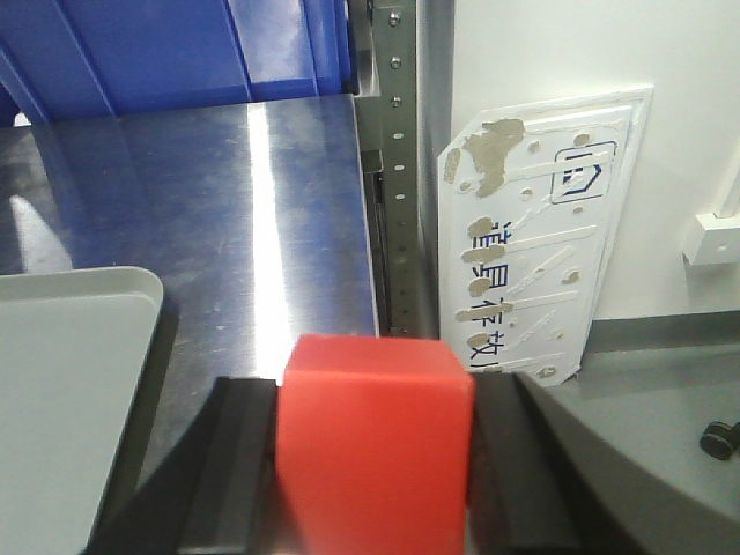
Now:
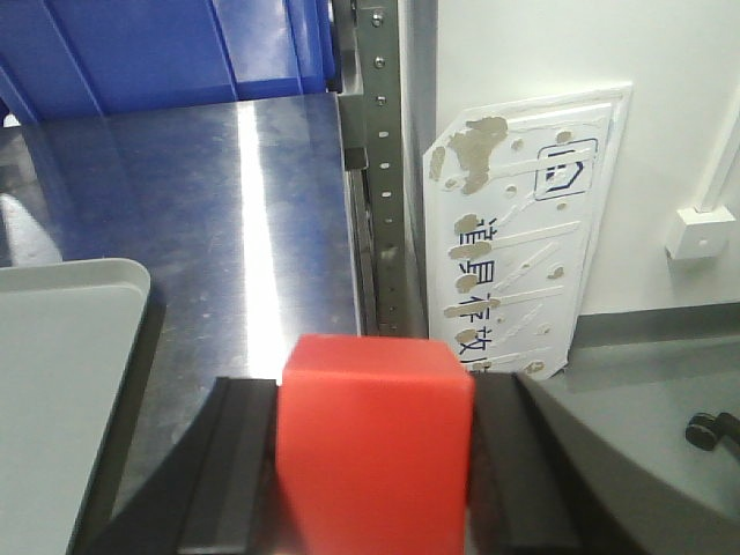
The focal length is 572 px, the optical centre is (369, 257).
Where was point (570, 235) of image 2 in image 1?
[586, 239]
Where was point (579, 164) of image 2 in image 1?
[597, 168]
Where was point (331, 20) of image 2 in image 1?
[347, 19]
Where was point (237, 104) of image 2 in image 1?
[252, 105]
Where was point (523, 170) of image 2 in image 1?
[539, 173]
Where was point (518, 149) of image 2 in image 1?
[535, 152]
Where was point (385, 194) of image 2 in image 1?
[399, 197]
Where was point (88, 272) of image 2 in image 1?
[99, 280]
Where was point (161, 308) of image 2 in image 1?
[174, 318]
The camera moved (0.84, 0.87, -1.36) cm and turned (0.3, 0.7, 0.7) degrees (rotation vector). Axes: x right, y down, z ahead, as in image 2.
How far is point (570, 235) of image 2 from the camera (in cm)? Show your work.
Same point in image 1: (586, 239)
Lens distortion: small
Without the rotation = (586, 239) rotated by (-0.3, -0.7, -0.7) degrees = (578, 239)
Parallax in x = 578 - 570 = 8 px, too small to triangulate
Estimated depth ≈ 97.0 cm
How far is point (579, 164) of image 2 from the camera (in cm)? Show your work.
Same point in image 1: (597, 168)
Lens distortion: small
Without the rotation = (597, 168) rotated by (-0.3, -0.7, -0.7) degrees = (588, 169)
Parallax in x = 588 - 579 = 9 px, too small to triangulate
Estimated depth ≈ 88.5 cm
